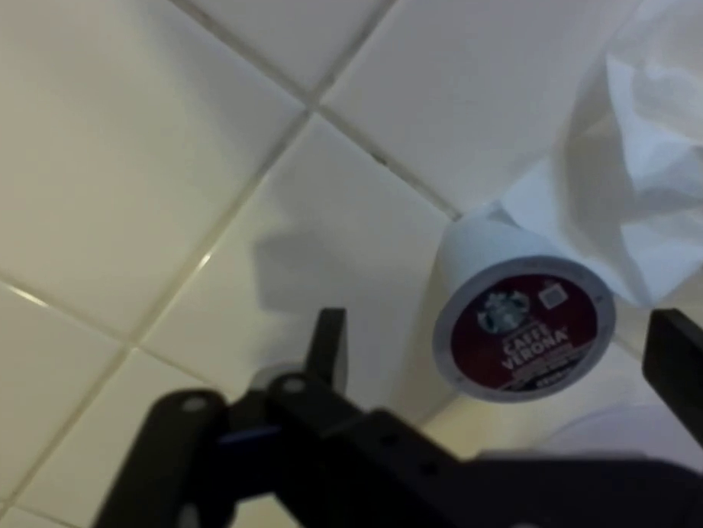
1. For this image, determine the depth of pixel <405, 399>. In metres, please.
Around 0.225 metres.
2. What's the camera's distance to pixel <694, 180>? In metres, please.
The depth is 0.137 metres.
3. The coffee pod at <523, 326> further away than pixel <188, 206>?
No
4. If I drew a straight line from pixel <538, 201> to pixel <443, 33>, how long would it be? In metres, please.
Looks like 0.056 metres.
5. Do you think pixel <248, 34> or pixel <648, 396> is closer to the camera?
That's pixel <248, 34>.
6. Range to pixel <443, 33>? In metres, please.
Its depth is about 0.155 metres.
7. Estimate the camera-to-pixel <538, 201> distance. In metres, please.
About 0.165 metres from the camera.
